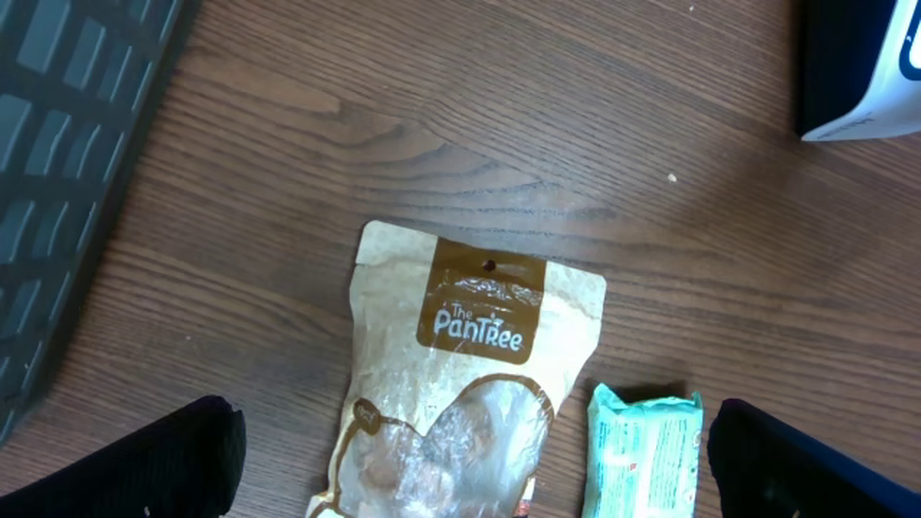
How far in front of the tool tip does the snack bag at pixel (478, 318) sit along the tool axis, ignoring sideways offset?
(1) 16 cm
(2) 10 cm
1
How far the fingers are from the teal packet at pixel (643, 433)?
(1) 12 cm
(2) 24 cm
2
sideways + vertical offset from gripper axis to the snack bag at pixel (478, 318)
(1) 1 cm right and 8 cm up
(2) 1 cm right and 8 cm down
2
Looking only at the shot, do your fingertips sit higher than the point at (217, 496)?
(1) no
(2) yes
2
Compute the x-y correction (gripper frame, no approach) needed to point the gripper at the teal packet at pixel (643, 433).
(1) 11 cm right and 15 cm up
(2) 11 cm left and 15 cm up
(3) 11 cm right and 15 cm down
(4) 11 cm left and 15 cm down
3
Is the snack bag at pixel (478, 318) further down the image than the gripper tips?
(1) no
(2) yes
1
